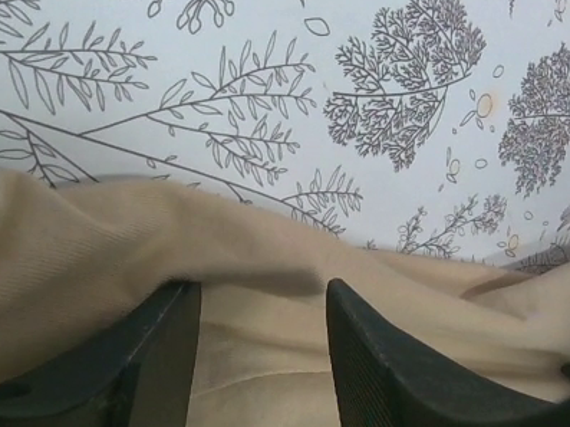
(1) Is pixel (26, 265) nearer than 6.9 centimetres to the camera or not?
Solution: no
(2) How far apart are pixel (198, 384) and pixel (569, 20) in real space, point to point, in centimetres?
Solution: 20.4 centimetres or so.
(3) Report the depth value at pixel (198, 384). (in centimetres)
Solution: Maybe 15.8 centimetres.
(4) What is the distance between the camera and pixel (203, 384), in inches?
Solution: Approximately 6.2 inches.
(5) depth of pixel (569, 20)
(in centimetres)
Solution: It's roughly 23.3 centimetres from the lens.
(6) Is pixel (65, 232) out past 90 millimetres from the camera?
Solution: yes
